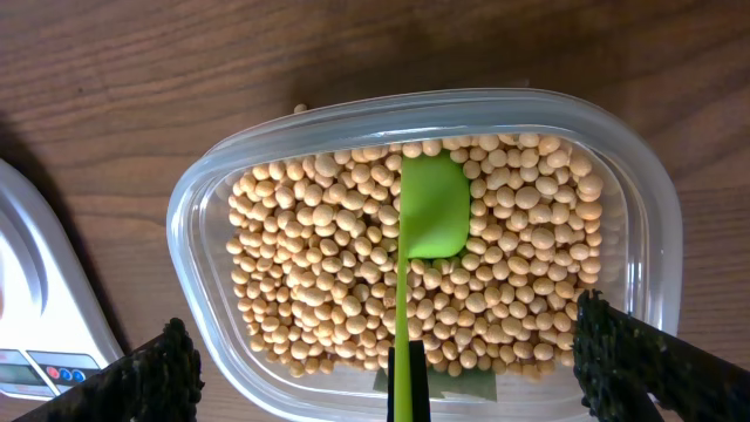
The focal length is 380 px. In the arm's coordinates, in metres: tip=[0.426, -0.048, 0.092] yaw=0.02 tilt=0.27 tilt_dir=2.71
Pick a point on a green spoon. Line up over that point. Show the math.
Green spoon: at (434, 233)
Where the gripper would land: (405, 262)
Error right in the picture ≈ 0.010 m
Error up in the picture ≈ 0.013 m
Picture right, in the arm's axes = (cos(yaw), sin(yaw)) = (cos(0.02), sin(0.02)) = (1.000, 0.020)
Picture up, in the arm's axes = (-sin(yaw), cos(yaw)) = (-0.020, 1.000)
Move = error right · picture right + error up · picture up = 0.010 · (1.000, 0.020) + 0.013 · (-0.020, 1.000) = (0.010, 0.013) m
New position = tip + move = (0.426, -0.048) + (0.010, 0.013) = (0.436, -0.035) m
Distance to move = √(0.010² + 0.013²) = 0.016 m
Lined up to begin with (within 0.02 m)? 0.016 < 0.02, so yes
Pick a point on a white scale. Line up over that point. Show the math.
White scale: at (59, 344)
Where the gripper would land: (405, 262)
Error right in the picture ≈ -0.253 m
Error up in the picture ≈ -0.113 m
Picture right, in the arm's axes = (cos(yaw), sin(yaw)) = (cos(0.02), sin(0.02)) = (1.000, 0.020)
Picture up, in the arm's axes = (-sin(yaw), cos(yaw)) = (-0.020, 1.000)
Move = error right · picture right + error up · picture up = -0.253 · (1.000, 0.020) + (-0.113) · (-0.020, 1.000) = (-0.251, -0.118) m
New position = tip + move = (0.426, -0.048) + (-0.251, -0.118) = (0.175, -0.166) m
Distance to move = √((-0.251)² + (-0.118)²) = 0.277 m
Lined up to begin with (within 0.02 m)? 0.277 ≥ 0.02, so no
